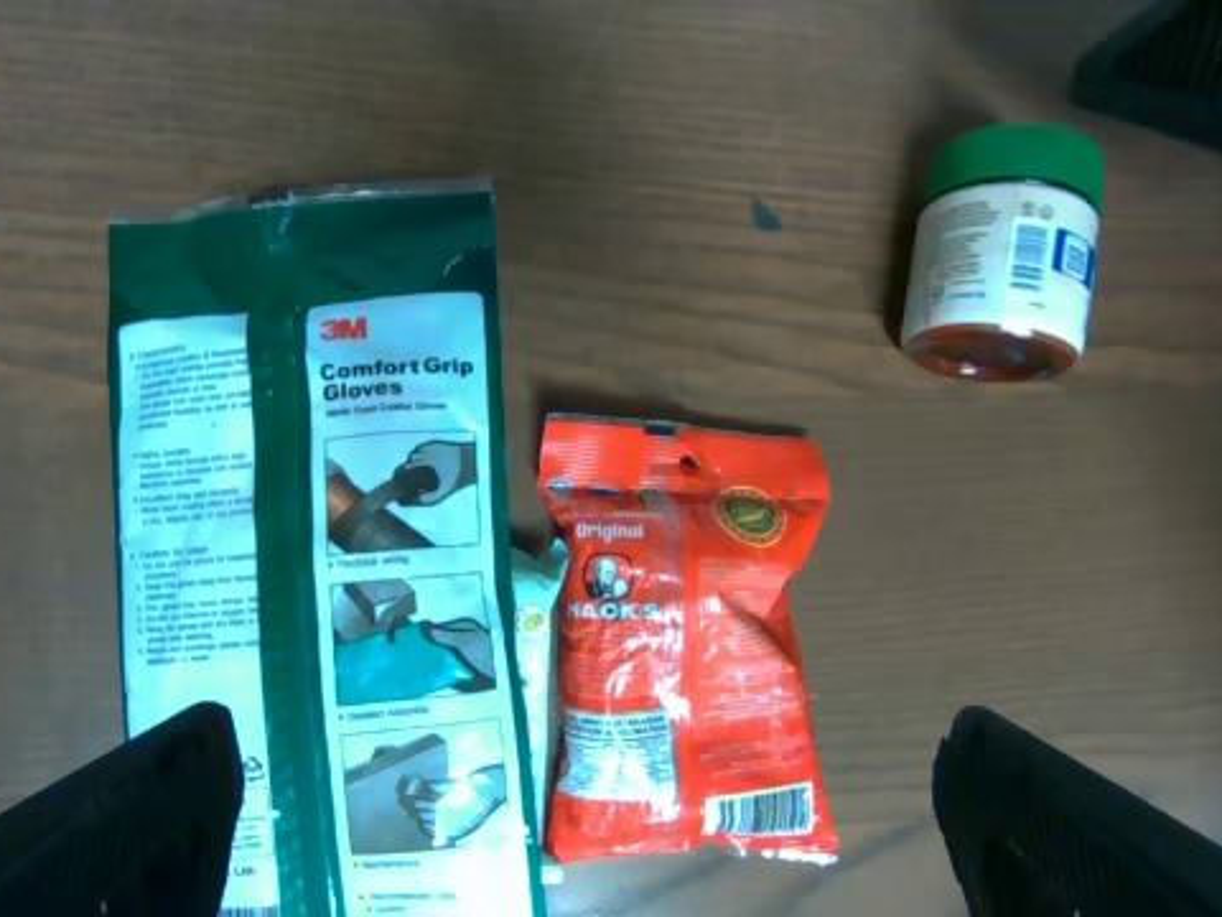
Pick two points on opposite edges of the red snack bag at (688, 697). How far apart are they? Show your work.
True size ~ 15.3 cm
Opposite edges: (683, 426), (692, 846)
Apparent size = sqrt((692 - 683)**2 + (846 - 426)**2) = 420 px
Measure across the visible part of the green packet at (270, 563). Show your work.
True size ~ 13.1 cm
Opposite edges: (120, 575), (506, 545)
Apparent size = sqrt((506 - 120)**2 + (575 - 545)**2) = 387 px
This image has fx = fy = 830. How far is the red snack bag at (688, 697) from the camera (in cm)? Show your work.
Distance = focal length * true size / apparent size = 830 * 15.3 / 420 = 30.2 cm
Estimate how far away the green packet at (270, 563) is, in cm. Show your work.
Distance = focal length * true size / apparent size = 830 * 13.1 / 387 = 28.1 cm
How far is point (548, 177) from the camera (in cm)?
33.4
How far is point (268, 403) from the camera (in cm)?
27.6
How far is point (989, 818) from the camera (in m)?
0.084
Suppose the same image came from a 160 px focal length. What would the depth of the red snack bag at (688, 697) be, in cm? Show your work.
Distance = focal length * true size / apparent size = 160 * 15.3 / 420 = 5.8 cm
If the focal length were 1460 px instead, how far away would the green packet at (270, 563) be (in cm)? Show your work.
Distance = focal length * true size / apparent size = 1460 * 13.1 / 387 = 49.4 cm
